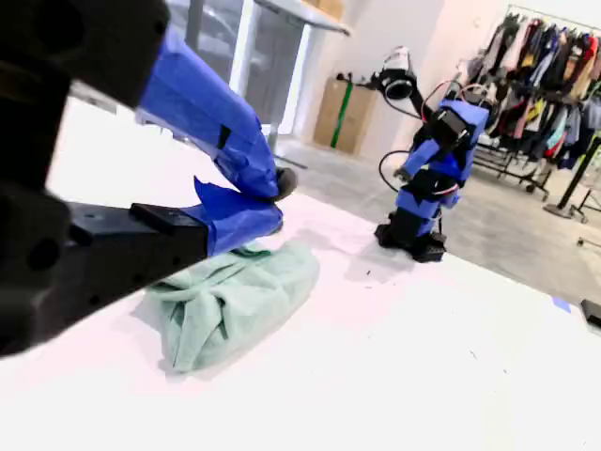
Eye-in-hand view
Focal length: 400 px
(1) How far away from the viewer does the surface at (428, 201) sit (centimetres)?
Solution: 40.6
